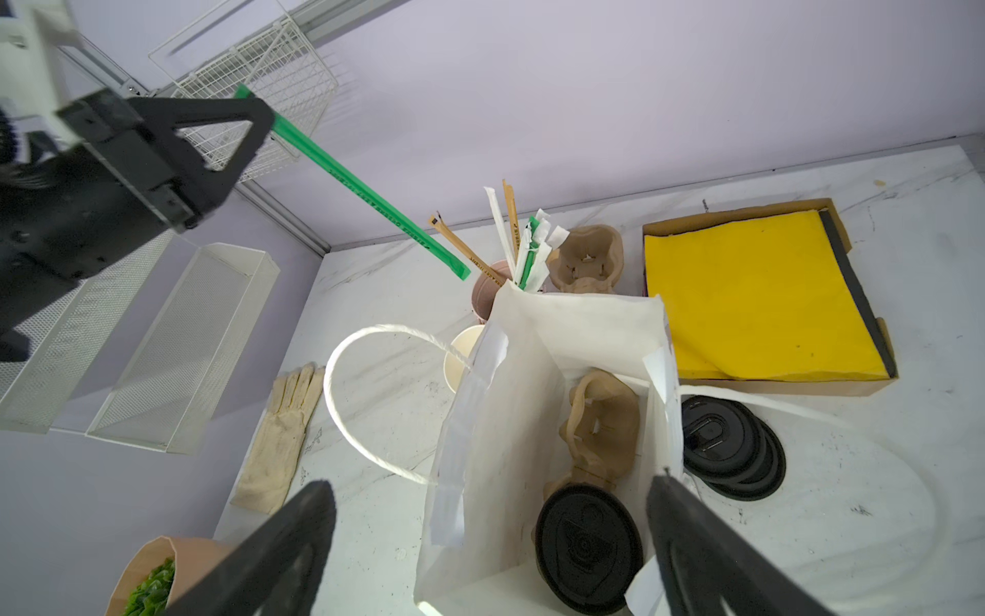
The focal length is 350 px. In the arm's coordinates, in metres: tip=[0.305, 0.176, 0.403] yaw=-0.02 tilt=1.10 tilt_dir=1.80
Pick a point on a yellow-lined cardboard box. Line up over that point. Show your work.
Yellow-lined cardboard box: pixel (757, 298)
Where the gripper would land: (612, 523)
Offset right in the image ≈ 0.194 m
Offset up in the image ≈ 0.211 m
Image right, in the arm's axes = (cos(yaw), sin(yaw)) = (cos(-0.02), sin(-0.02)) = (1.000, -0.020)
Image up, in the arm's axes = (-sin(yaw), cos(yaw)) = (0.020, 1.000)
Move = offset right · image right + offset up · image up = 0.194 · (1.000, -0.020) + 0.211 · (0.020, 1.000) = (0.198, 0.207) m
Goal = tip + move = (0.305, 0.176) + (0.198, 0.207) = (0.503, 0.383) m
Length of the move = √(0.198² + 0.207²) = 0.286 m
Lined up to begin with (within 0.02 m)? 0.286 ≥ 0.02, so no
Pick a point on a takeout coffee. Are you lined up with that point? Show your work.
Takeout coffee: pixel (586, 544)
Where the gripper would land: (612, 523)
Offset right in the image ≈ -0.024 m
Offset up in the image ≈ -0.013 m
Image right, in the arm's axes = (cos(yaw), sin(yaw)) = (cos(-0.02), sin(-0.02)) = (1.000, -0.020)
Image up, in the arm's axes = (-sin(yaw), cos(yaw)) = (0.020, 1.000)
Move = offset right · image right + offset up · image up = -0.024 · (1.000, -0.020) + (-0.013) · (0.020, 1.000) = (-0.024, -0.013) m
Goal = tip + move = (0.305, 0.176) + (-0.024, -0.013) = (0.281, 0.163) m
Length of the move = √((-0.024)² + (-0.013)²) = 0.027 m
Lined up (within 0.02 m)? 0.027 ≥ 0.02, so no
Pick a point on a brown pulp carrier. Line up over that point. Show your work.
Brown pulp carrier: pixel (602, 421)
Where the gripper would land: (612, 523)
Offset right in the image ≈ -0.008 m
Offset up in the image ≈ 0.107 m
Image right, in the arm's axes = (cos(yaw), sin(yaw)) = (cos(-0.02), sin(-0.02)) = (1.000, -0.020)
Image up, in the arm's axes = (-sin(yaw), cos(yaw)) = (0.020, 1.000)
Move = offset right · image right + offset up · image up = -0.008 · (1.000, -0.020) + 0.107 · (0.020, 1.000) = (-0.006, 0.107) m
Goal = tip + move = (0.305, 0.176) + (-0.006, 0.107) = (0.299, 0.283) m
Length of the move = √((-0.006)² + 0.107²) = 0.107 m
Lined up to begin with (within 0.02 m)? 0.107 ≥ 0.02, so no
